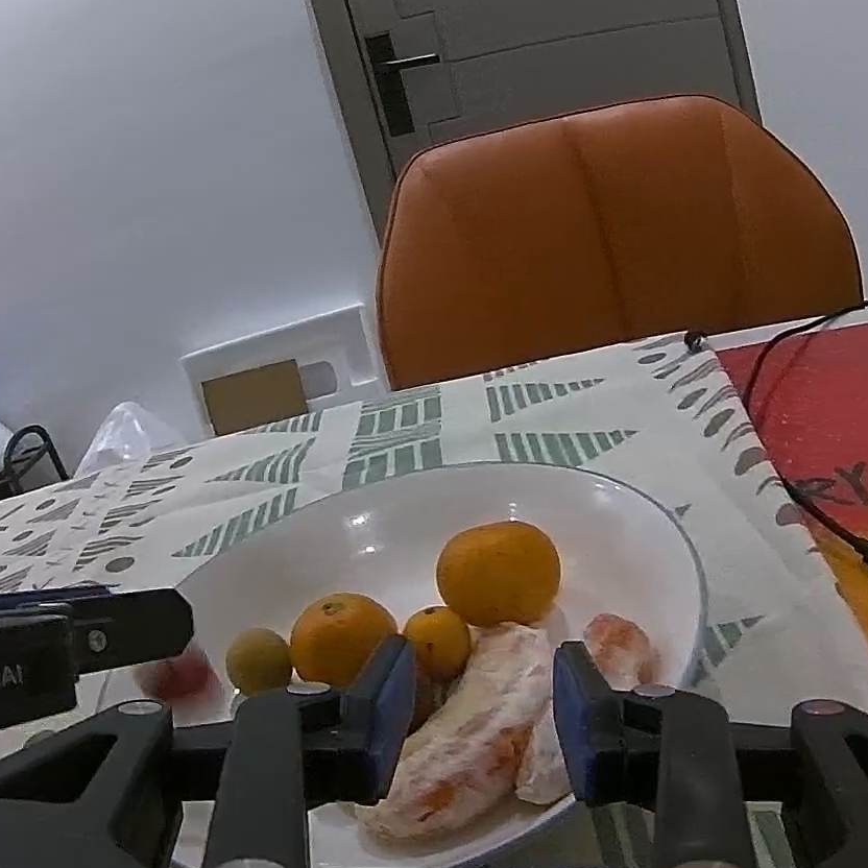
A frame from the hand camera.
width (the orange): 44mm.
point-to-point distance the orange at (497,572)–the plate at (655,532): 55mm.
